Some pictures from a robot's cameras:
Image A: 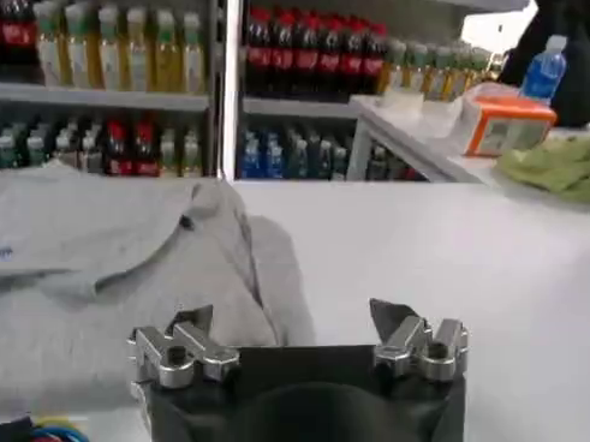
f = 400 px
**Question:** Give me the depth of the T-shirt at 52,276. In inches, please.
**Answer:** 11.3

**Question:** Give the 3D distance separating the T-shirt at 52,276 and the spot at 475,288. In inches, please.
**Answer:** 13.5

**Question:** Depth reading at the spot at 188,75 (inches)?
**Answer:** 43.5

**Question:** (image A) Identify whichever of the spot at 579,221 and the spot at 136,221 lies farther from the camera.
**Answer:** spot at 579,221

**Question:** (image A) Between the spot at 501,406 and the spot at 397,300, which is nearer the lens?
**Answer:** spot at 501,406

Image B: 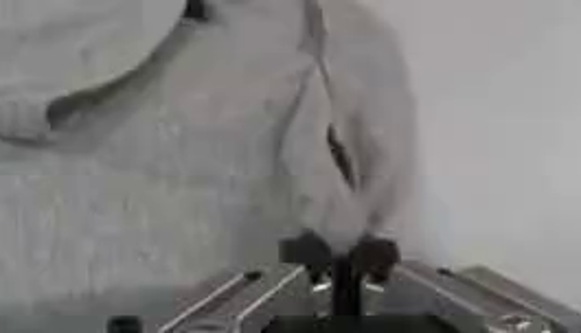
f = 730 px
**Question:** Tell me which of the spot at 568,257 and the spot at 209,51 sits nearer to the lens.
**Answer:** spot at 568,257

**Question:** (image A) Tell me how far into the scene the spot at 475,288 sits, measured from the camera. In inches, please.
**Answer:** 13.8

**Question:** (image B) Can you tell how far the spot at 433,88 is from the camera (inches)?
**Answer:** 13.3

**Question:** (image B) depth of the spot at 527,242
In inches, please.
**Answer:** 10.3

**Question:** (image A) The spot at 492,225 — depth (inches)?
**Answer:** 18.6

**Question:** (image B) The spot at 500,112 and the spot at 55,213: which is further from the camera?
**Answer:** spot at 500,112

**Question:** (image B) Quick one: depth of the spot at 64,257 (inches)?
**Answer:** 9.2

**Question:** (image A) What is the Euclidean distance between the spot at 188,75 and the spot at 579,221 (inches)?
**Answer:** 38.4

